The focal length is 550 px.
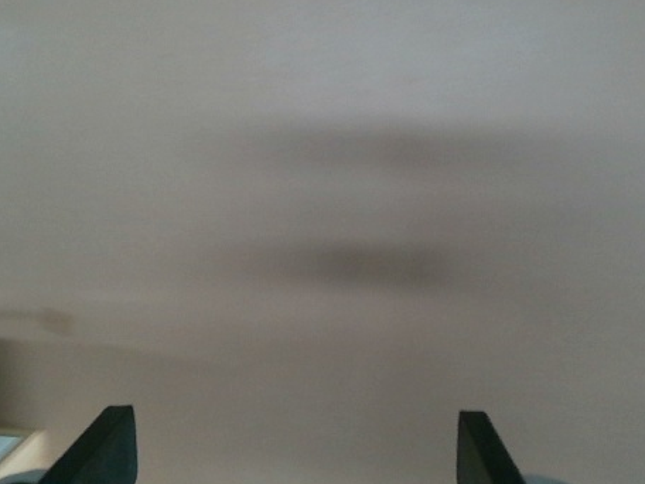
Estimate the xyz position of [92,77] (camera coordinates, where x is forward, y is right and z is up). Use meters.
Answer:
(0.441, -0.186, 0.133)

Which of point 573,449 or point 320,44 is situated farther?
point 573,449

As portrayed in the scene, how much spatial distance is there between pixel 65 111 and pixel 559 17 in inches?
15.47

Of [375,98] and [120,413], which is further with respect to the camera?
[375,98]

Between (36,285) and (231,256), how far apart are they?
0.606ft

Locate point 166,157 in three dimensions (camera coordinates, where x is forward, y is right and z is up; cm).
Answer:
(45.0, -12.8, 6.9)

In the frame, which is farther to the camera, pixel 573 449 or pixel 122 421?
pixel 573 449

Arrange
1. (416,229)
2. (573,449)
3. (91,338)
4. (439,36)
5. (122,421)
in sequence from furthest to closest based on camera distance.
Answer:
(91,338) → (573,449) → (416,229) → (439,36) → (122,421)

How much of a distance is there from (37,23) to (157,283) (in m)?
0.232

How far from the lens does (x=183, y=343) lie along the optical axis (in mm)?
493

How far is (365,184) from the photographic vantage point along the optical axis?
0.434 metres

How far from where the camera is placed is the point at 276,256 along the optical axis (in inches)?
18.10

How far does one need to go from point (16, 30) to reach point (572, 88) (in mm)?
438

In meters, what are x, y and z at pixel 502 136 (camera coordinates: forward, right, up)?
(0.410, 0.138, 0.080)

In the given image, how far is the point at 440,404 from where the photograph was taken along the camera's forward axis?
1.558 ft

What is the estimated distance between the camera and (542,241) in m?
0.427

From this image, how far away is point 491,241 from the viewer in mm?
432

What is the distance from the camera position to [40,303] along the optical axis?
1.646ft

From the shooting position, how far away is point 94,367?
0.511m

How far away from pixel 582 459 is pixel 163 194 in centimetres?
42.3

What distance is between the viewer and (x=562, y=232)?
42.3cm

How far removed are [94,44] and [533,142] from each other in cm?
35.3

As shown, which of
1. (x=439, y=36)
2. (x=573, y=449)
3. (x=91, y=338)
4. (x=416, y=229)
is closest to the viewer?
(x=439, y=36)
